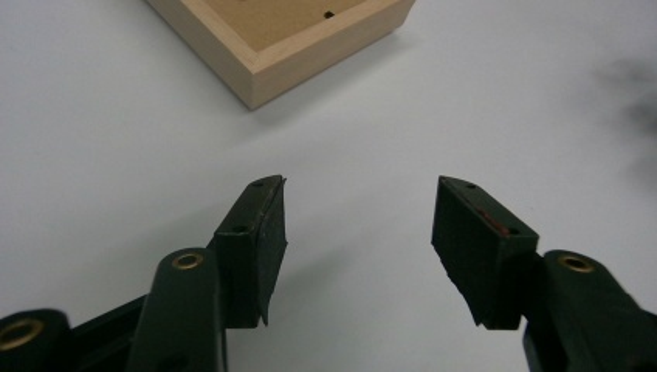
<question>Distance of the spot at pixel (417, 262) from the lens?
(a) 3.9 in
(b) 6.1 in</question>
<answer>(b) 6.1 in</answer>
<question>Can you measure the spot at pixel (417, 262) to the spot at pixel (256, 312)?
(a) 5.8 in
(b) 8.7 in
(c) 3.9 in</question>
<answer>(c) 3.9 in</answer>
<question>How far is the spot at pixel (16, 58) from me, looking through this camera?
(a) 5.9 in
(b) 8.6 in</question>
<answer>(a) 5.9 in</answer>
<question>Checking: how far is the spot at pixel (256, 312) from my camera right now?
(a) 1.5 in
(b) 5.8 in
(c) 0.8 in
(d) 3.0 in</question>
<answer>(d) 3.0 in</answer>
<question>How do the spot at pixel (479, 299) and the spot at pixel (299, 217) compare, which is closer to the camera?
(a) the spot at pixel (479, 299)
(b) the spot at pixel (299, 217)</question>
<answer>(a) the spot at pixel (479, 299)</answer>
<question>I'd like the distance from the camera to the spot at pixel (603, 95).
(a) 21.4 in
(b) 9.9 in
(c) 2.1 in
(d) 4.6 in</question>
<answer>(b) 9.9 in</answer>
